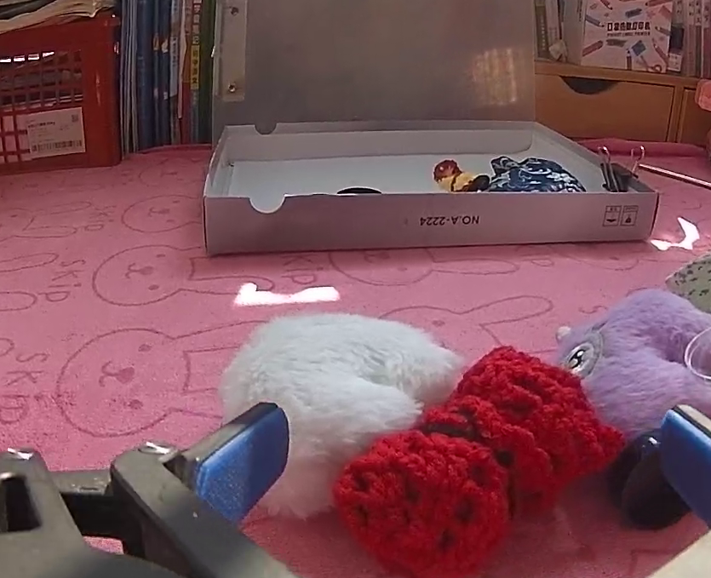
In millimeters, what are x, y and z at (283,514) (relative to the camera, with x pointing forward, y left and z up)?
(189, 24, -69)

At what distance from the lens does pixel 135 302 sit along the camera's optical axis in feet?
1.055

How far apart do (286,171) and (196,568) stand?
0.482m

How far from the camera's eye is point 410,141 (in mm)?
577

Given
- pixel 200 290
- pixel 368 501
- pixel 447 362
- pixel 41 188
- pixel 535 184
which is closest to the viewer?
pixel 368 501

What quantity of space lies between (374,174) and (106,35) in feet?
0.922

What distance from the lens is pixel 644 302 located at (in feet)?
0.737

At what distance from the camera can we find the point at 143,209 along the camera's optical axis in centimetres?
45.1

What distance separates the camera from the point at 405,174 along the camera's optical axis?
52.4cm

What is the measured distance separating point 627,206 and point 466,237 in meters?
0.114

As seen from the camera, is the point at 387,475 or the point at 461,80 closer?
the point at 387,475

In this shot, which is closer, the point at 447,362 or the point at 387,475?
the point at 387,475

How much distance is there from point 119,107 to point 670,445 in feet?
1.872

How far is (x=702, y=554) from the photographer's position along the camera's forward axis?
0.064 metres

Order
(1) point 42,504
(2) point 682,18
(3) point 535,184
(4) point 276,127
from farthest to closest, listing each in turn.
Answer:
(2) point 682,18, (4) point 276,127, (3) point 535,184, (1) point 42,504

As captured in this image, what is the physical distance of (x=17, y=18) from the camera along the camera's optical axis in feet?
1.396

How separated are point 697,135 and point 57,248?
69.0 cm

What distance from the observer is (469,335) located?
295 millimetres

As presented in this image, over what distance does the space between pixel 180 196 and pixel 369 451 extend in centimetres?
35.4

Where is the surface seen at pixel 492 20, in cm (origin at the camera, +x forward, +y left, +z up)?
(58.8, -13.0, 27.0)

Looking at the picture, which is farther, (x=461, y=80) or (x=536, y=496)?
(x=461, y=80)

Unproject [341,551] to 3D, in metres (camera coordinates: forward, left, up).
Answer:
(0.181, 0.007, -0.079)

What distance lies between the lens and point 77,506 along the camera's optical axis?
0.093 metres
